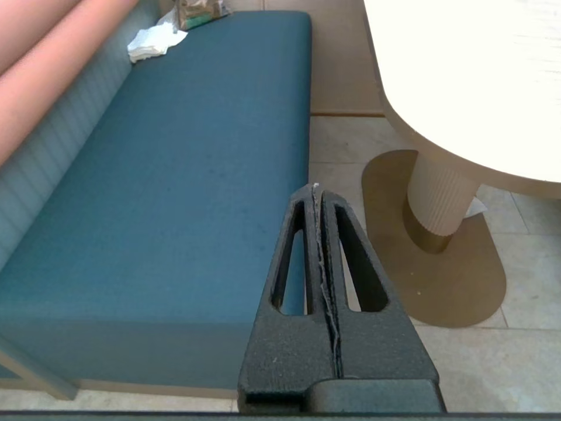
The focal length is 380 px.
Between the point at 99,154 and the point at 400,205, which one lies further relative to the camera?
the point at 400,205

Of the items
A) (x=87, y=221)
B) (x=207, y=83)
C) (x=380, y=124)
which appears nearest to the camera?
(x=87, y=221)

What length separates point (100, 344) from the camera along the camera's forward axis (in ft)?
2.075

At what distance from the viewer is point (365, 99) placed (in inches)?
67.38

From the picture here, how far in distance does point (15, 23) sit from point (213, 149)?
38.5 centimetres

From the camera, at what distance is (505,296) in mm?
1124

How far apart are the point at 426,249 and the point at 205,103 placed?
0.805 meters

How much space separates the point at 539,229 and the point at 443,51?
1086 mm

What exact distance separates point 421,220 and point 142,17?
107.7 cm

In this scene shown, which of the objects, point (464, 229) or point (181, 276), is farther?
point (464, 229)

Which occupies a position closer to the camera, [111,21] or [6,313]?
[6,313]

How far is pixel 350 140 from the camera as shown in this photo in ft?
5.377

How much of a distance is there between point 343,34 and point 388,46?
1.111m

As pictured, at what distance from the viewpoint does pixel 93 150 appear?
841mm

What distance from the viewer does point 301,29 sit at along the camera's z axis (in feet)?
4.111

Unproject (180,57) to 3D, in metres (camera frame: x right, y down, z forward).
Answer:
(-0.289, -0.444, 1.121)

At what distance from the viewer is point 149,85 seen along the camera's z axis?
3.338 ft

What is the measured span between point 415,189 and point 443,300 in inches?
13.15

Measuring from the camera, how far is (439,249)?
3.939ft

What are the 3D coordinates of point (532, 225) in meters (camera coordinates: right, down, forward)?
(0.864, 0.051, 1.315)

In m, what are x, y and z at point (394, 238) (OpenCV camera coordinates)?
(0.374, 0.092, 1.257)

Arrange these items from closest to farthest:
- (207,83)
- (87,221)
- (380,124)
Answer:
(87,221) → (207,83) → (380,124)

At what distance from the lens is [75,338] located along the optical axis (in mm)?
616
